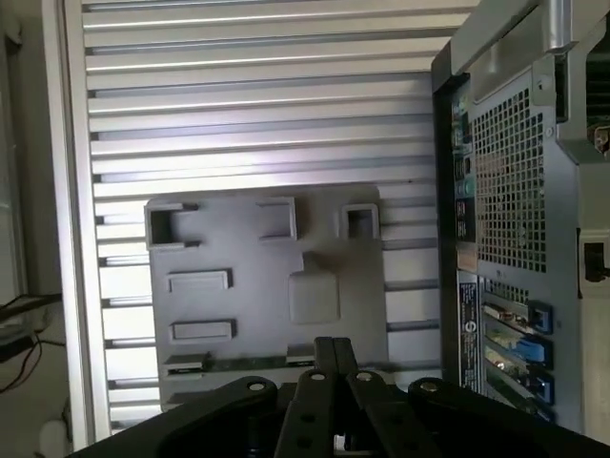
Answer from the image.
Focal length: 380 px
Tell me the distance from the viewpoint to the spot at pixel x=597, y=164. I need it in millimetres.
185 millimetres

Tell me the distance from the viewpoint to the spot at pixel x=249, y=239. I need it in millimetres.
349 millimetres

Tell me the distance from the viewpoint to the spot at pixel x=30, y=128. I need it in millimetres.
1155 millimetres

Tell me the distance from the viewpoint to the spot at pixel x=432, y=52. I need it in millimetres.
351 millimetres

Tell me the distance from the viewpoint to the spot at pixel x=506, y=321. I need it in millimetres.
270 millimetres

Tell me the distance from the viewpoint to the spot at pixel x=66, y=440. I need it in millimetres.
1187 millimetres

